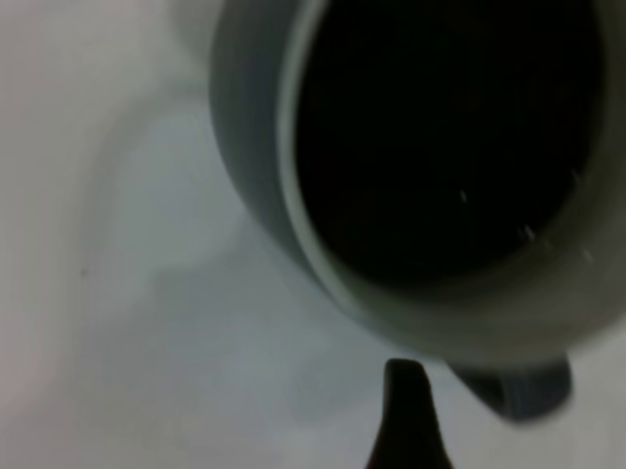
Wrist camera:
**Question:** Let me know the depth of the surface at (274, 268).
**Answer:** 0.203 m

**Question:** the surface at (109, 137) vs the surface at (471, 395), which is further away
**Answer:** the surface at (471, 395)

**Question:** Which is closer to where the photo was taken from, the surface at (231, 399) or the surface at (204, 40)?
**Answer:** the surface at (204, 40)

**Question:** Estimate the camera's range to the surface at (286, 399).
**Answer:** 0.220 m

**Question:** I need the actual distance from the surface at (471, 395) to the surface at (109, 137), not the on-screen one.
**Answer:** 0.168 m

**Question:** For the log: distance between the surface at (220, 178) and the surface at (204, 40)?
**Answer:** 0.041 m

